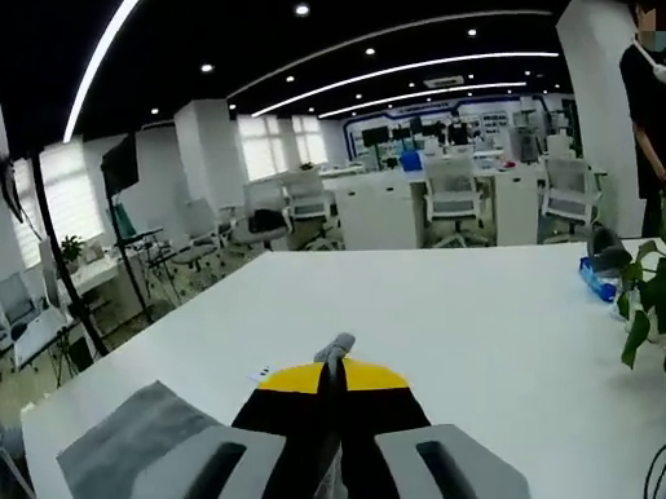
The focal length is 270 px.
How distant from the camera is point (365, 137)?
5.093 meters

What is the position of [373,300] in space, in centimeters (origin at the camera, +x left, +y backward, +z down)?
(-9.6, -64.4, 12.3)

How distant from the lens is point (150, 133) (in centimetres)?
391.6

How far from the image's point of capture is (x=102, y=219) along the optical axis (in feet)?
10.880

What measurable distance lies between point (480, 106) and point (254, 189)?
5.447m

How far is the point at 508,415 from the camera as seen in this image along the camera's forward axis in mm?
263

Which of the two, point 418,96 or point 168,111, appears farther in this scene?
point 418,96

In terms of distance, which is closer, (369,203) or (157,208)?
(369,203)

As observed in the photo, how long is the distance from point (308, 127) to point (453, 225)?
3.909 m

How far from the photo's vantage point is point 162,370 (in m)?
0.484

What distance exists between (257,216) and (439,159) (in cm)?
183.8

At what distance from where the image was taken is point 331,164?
18.516 feet

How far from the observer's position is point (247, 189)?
2.927 metres

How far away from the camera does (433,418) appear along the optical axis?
30.6 cm

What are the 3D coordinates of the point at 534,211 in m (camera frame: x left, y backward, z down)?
(-1.809, -1.941, -0.321)

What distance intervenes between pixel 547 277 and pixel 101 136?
18.530 ft

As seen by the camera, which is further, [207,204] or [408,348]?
[207,204]

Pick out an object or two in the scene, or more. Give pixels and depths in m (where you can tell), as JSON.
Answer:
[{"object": "blue box", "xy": [601, 278]}, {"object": "table", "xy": [453, 313], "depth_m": 0.520}, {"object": "towel", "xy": [135, 436], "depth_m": 0.297}, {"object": "standing person", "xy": [660, 80]}]
